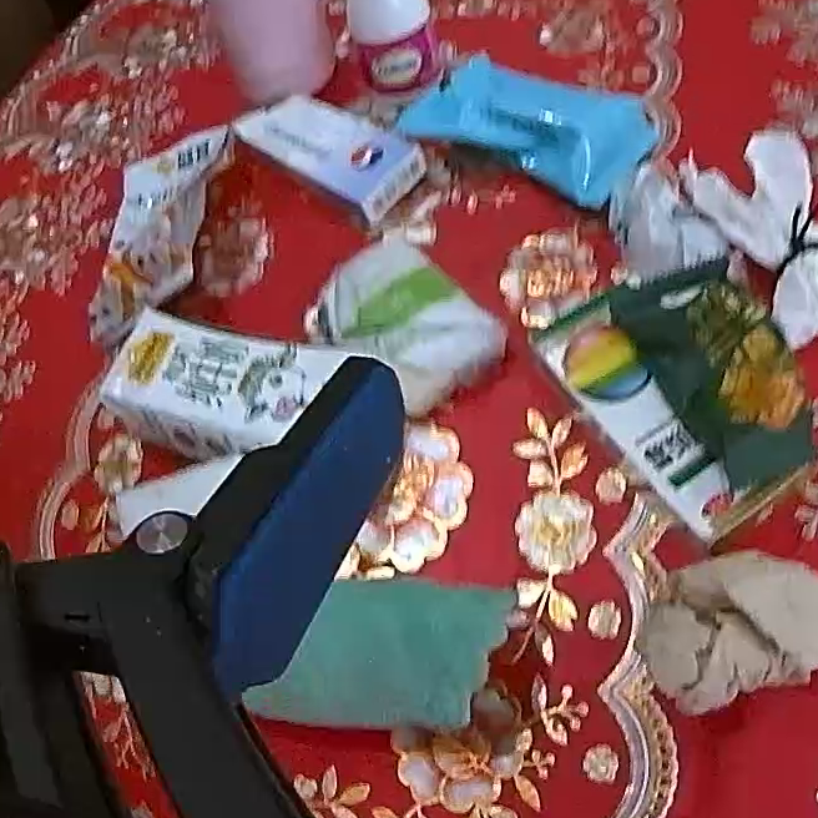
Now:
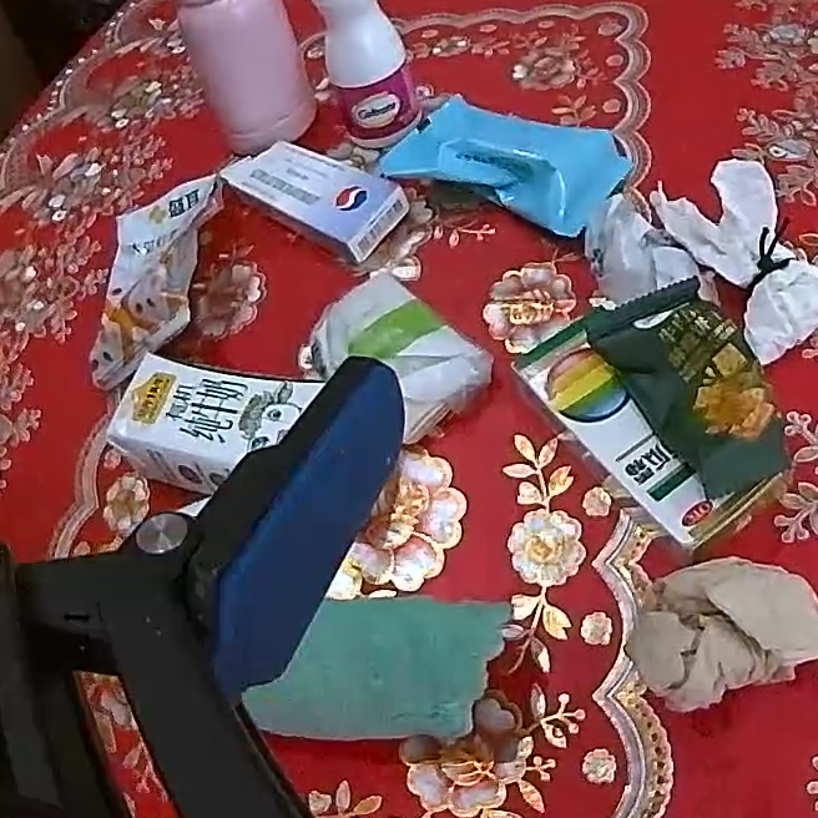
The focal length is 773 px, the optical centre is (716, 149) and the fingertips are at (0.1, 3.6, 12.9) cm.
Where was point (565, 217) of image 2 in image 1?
[589, 185]
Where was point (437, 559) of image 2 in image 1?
[439, 539]
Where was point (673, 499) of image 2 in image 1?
[694, 487]
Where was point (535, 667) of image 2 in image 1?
[538, 658]
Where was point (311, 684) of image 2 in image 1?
[301, 666]
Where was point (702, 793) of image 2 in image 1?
[707, 797]
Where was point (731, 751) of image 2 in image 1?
[740, 754]
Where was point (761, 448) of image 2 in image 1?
[788, 438]
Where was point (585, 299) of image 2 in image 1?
[607, 272]
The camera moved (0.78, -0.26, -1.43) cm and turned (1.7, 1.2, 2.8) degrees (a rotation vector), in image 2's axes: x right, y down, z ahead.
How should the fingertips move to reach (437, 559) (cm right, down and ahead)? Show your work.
Match in image 1: (439, 539)
Lens distortion: too large to triangulate
Estimated depth ≈ 25.0 cm
Right of the camera ≈ -10.6 cm
Down from the camera ≈ 15.6 cm
From the fingertips = (right, down, depth) - fingertips = (-10.6, 15.6, 25.0) - (0.1, 3.6, 12.9) = (-10.7, 12.0, 12.1) cm
Would the fingertips close on that exact spot? no
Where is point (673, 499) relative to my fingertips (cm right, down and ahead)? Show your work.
Match in image 1: (694, 487)
Lens distortion: too large to triangulate
Estimated depth ≈ 24.7 cm
Right of the camera ≈ -1.5 cm
Down from the camera ≈ 12.1 cm
From the fingertips = (right, down, depth) - fingertips = (-1.5, 12.1, 24.7) - (0.1, 3.6, 12.9) = (-1.6, 8.5, 11.8) cm
Would the fingertips close on that exact spot? no
